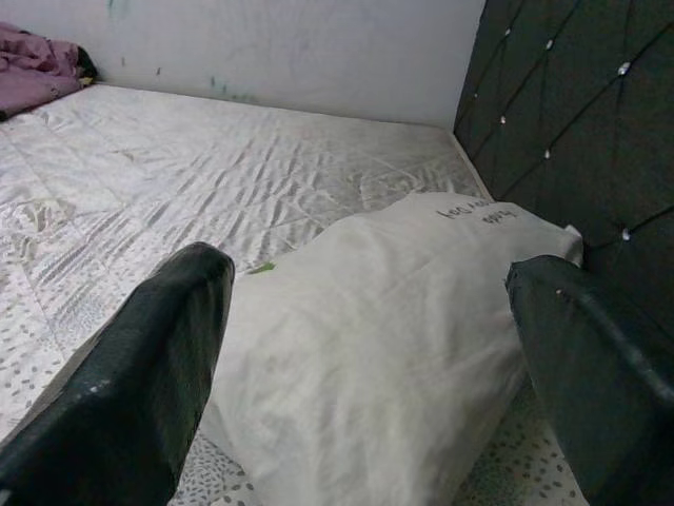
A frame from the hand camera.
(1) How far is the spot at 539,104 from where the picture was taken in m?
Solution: 0.866 m.
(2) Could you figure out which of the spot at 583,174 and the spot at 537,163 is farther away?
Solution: The spot at 537,163.
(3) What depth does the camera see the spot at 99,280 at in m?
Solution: 0.643 m.
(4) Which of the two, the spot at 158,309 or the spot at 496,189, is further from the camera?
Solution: The spot at 496,189.
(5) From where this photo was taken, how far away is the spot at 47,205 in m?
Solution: 0.805 m.
